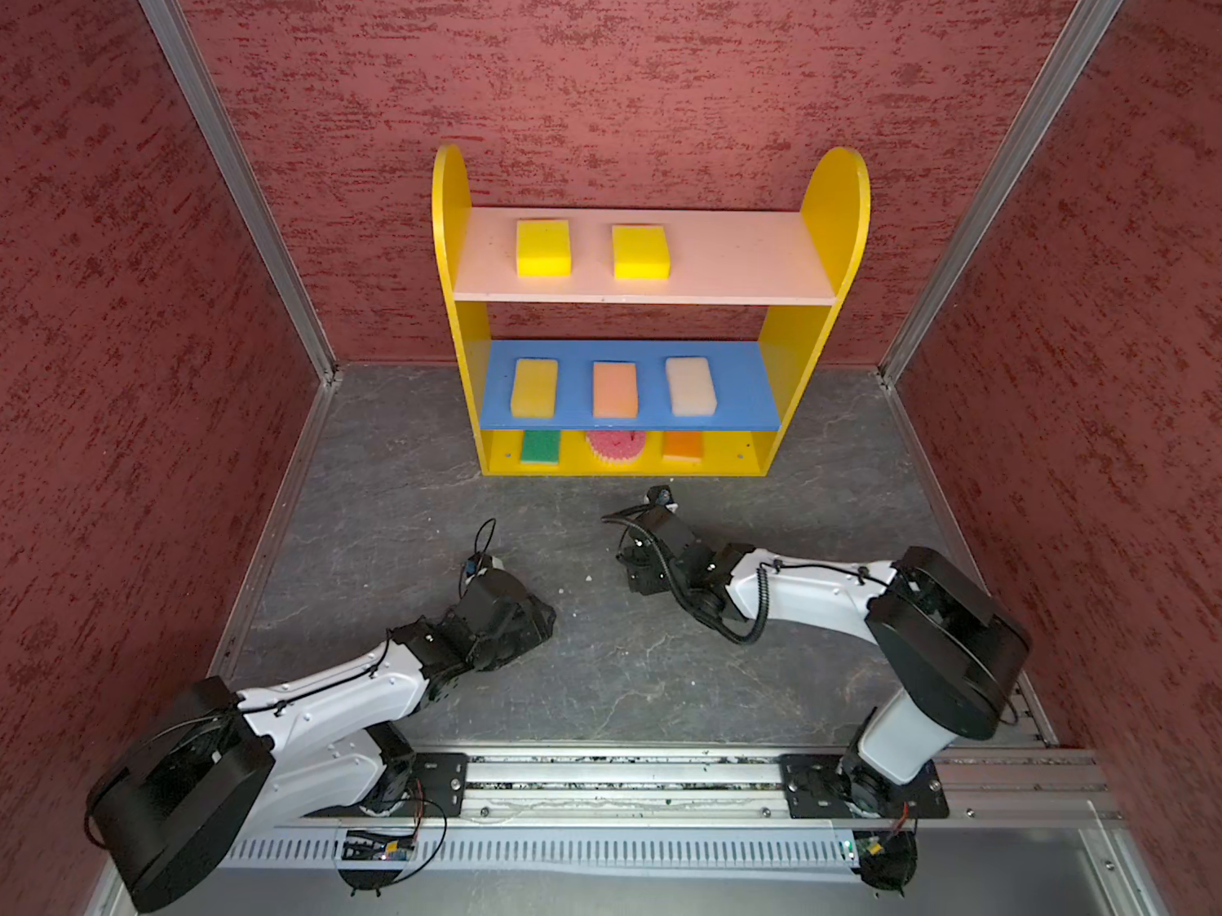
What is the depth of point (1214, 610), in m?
0.632
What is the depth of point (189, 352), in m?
0.844
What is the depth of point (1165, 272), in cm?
69.0
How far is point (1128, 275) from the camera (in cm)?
73.8
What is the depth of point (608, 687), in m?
0.837
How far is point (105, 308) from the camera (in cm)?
69.8
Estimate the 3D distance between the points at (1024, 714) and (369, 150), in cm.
127.5
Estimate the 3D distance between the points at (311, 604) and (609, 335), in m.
0.711
